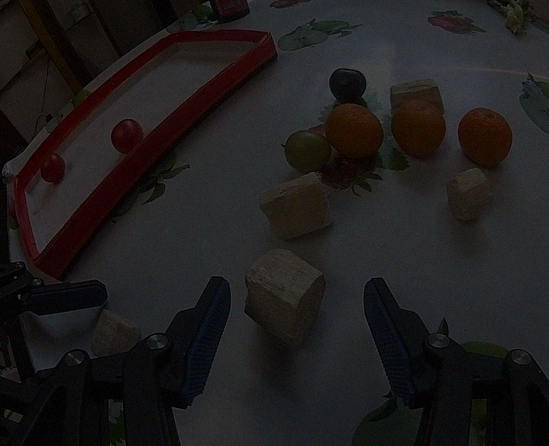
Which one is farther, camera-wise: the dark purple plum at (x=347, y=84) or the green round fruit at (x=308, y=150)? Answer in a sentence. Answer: For the dark purple plum at (x=347, y=84) versus the green round fruit at (x=308, y=150), the deeper object is the dark purple plum.
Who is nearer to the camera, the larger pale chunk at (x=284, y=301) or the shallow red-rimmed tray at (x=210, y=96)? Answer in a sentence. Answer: Measured from the camera, the closer of the larger pale chunk at (x=284, y=301) and the shallow red-rimmed tray at (x=210, y=96) is the larger pale chunk.
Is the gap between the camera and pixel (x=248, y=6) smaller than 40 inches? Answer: yep
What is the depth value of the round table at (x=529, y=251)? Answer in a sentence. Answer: Seen from the camera, the round table at (x=529, y=251) lies at a depth of 4.6 inches.
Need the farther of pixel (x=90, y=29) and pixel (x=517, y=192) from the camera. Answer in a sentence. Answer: Given pixel (x=90, y=29) and pixel (x=517, y=192), the farther one from the lens is pixel (x=90, y=29).
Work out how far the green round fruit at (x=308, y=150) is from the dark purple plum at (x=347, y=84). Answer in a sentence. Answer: The straight-line distance between the green round fruit at (x=308, y=150) and the dark purple plum at (x=347, y=84) is 2.8 inches.
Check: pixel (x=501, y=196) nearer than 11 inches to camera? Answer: yep
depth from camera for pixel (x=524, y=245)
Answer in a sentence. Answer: From where the picture was taken, pixel (x=524, y=245) is about 4.7 inches away.
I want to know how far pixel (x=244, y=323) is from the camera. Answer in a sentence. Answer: Relative to the camera, pixel (x=244, y=323) sits at a depth of 5.7 inches.
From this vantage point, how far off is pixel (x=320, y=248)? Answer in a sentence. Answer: In this image, the depth of pixel (x=320, y=248) is roughly 6.1 inches.
